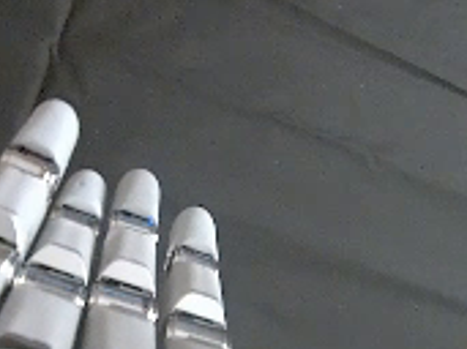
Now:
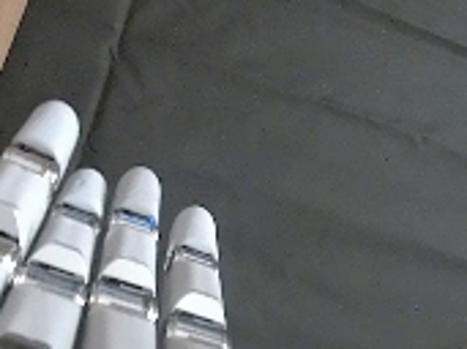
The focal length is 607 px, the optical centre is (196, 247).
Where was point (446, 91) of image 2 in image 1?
[398, 111]
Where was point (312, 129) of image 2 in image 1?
[261, 143]
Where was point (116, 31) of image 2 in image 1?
[56, 29]
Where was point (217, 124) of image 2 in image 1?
[161, 133]
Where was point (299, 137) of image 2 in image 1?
[247, 151]
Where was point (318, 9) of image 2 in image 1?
[270, 19]
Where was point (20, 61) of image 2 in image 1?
out of view
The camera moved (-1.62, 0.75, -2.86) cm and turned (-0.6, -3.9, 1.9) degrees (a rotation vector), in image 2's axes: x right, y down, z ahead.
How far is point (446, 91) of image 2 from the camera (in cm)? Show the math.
Match in image 1: (398, 111)
Lens distortion: small, but non-square pixels can throw off triangulation
Estimated depth: about 56.3 cm
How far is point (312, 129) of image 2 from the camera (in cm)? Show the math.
Match in image 1: (261, 143)
Lens distortion: small, but non-square pixels can throw off triangulation
Estimated depth: about 55.0 cm
